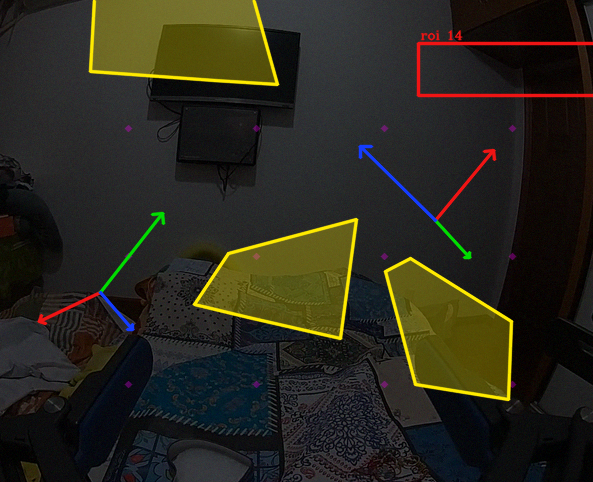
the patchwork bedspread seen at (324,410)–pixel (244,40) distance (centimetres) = 162
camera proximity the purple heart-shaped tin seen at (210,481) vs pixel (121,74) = purple heart-shaped tin seen at (210,481)
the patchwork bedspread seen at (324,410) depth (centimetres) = 41
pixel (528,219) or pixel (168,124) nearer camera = pixel (168,124)
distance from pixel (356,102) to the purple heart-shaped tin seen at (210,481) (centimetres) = 175
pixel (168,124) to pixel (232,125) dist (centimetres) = 35
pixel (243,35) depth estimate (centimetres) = 135
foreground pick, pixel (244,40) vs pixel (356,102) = pixel (244,40)
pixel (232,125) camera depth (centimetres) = 144
